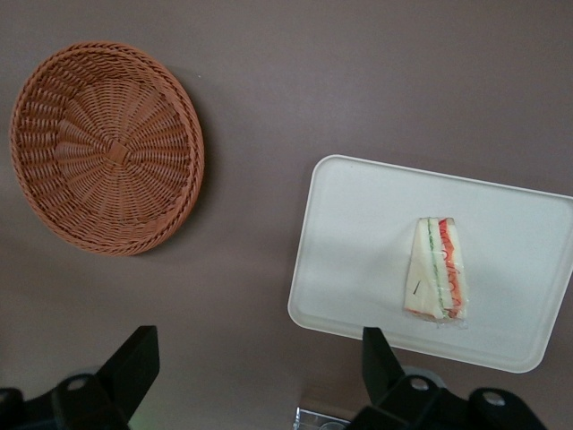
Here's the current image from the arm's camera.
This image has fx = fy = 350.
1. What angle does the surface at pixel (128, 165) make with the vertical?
Around 85 degrees.
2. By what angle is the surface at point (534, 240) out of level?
Around 0 degrees.
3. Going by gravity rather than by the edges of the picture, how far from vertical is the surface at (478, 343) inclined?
Around 90 degrees.
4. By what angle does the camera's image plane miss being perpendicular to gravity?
Around 11 degrees.
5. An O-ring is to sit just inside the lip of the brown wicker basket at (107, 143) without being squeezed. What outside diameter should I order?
Around 10.7 inches.
